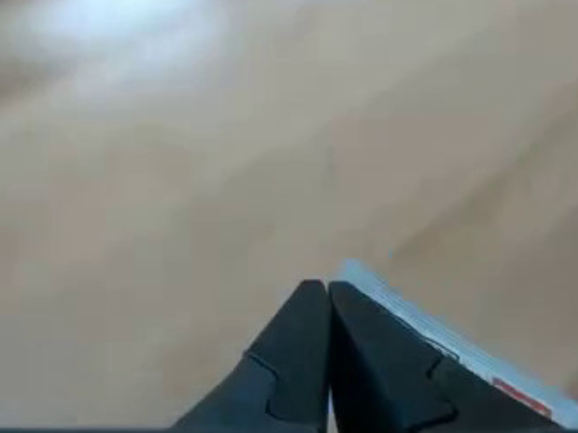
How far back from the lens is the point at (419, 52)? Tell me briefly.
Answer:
The camera sees the point at (419, 52) at a depth of 10.6 in.
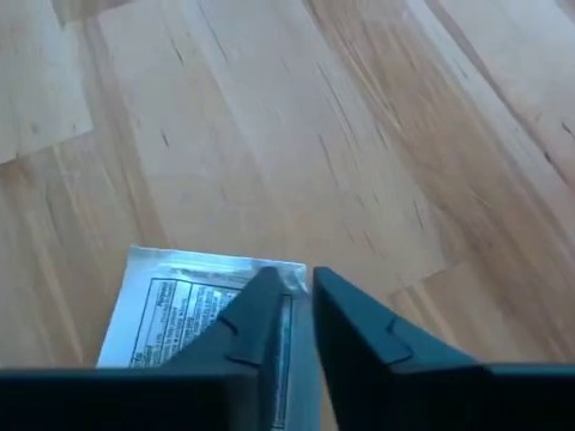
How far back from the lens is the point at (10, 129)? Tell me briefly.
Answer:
The camera sees the point at (10, 129) at a depth of 4.0 in.
